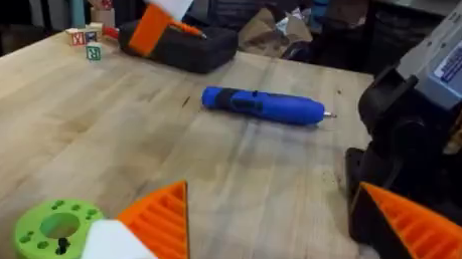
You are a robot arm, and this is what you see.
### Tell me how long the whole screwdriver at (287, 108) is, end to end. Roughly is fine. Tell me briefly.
0.24 m, roughly.

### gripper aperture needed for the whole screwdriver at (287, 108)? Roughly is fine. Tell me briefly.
roughly 0.04 m

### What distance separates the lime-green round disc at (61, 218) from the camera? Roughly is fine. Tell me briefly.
I'd say 0.38 m.

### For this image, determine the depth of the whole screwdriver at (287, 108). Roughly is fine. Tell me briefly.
Somewhere near 0.60 m.

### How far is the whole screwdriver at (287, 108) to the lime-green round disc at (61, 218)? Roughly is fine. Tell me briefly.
Approximately 0.39 m.

